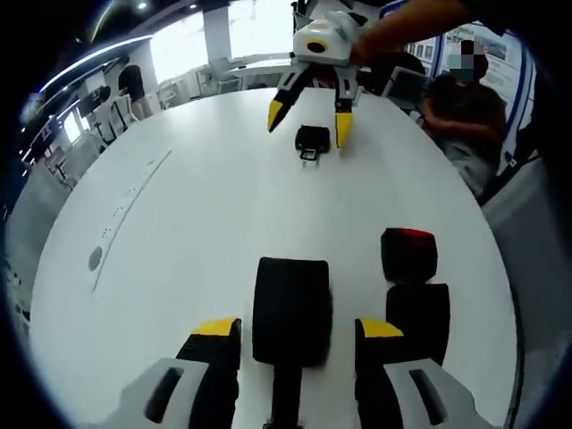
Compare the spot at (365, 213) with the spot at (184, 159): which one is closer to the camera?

It's the spot at (365, 213).

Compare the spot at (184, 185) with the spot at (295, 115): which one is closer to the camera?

It's the spot at (184, 185).

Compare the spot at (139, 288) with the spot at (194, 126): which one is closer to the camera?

It's the spot at (139, 288).

